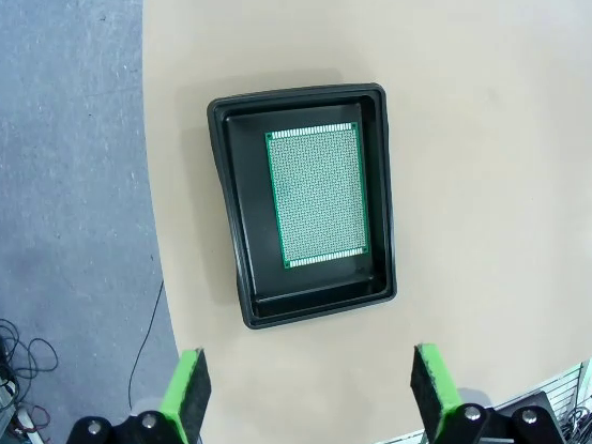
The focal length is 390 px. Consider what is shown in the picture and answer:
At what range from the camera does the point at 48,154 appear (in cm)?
103.5

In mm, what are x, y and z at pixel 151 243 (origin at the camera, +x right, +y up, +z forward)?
(-462, -66, 1173)

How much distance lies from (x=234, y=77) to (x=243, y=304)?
0.185 m

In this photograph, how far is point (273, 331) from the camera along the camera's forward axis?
355 mm

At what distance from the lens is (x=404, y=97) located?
1.079 feet

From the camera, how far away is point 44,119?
1.003 metres

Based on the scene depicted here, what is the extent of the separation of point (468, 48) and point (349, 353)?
1.093 feet

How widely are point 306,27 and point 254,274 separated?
8.58 inches

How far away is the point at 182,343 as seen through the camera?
339 mm

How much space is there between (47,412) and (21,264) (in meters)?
0.666

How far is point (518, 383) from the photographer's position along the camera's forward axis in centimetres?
45.8

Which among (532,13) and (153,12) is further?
(532,13)

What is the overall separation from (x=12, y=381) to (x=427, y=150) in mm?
1631

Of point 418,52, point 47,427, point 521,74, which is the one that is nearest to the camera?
point 418,52

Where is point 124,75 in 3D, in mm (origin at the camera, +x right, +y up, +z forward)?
(-517, 443, 1028)

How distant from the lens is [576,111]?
37.5 centimetres

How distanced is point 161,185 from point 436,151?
251 millimetres

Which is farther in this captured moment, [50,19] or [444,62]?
[50,19]

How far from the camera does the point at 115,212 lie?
1127 millimetres

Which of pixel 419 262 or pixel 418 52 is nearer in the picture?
pixel 418 52

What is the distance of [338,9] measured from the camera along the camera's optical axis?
29.8cm

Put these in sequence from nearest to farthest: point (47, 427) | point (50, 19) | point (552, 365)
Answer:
point (552, 365) → point (50, 19) → point (47, 427)

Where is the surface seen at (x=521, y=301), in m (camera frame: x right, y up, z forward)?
(0.282, -0.097, 0.418)
